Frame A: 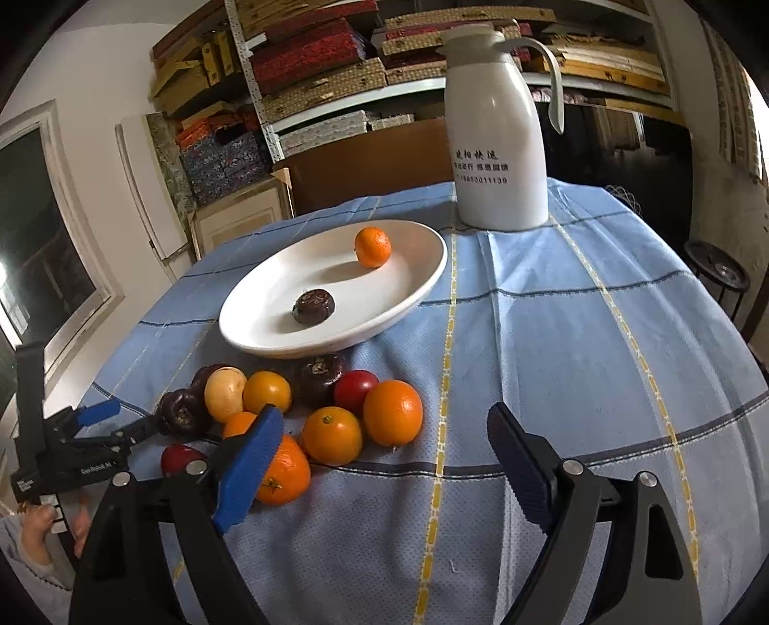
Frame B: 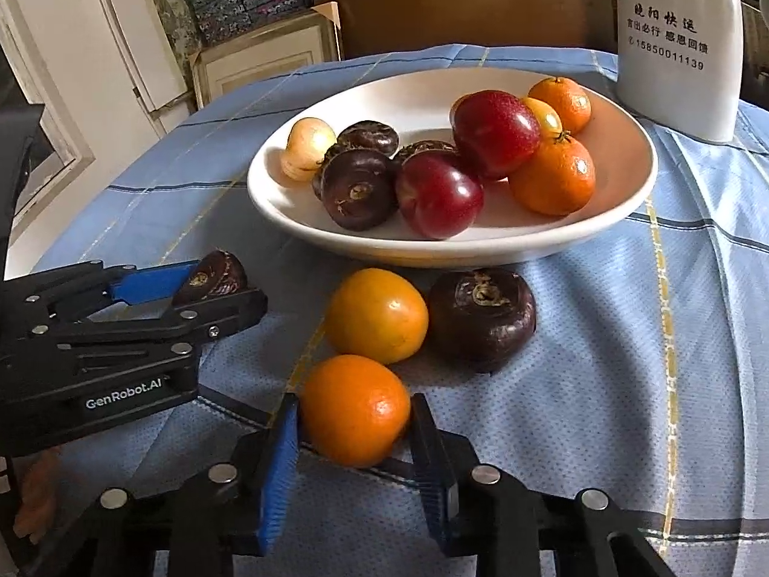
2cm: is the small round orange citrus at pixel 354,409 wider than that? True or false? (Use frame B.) true
